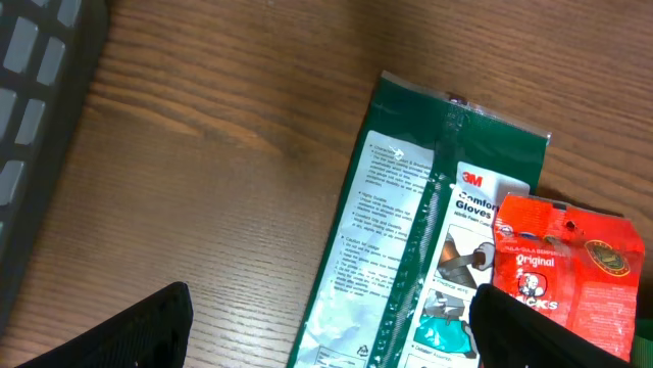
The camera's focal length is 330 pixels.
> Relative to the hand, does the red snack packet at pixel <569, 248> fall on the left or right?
Should be right.
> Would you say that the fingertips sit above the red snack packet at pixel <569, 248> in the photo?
No.
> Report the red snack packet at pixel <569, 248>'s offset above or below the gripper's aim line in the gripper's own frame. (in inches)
For the arm to point straight at the red snack packet at pixel <569, 248>, its up/down shift in the gripper's frame is 2.7 inches down.
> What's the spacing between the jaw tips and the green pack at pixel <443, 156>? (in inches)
Something like 7.1 inches.
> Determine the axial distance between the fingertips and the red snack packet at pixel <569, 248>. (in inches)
The red snack packet at pixel <569, 248> is 4.5 inches ahead.
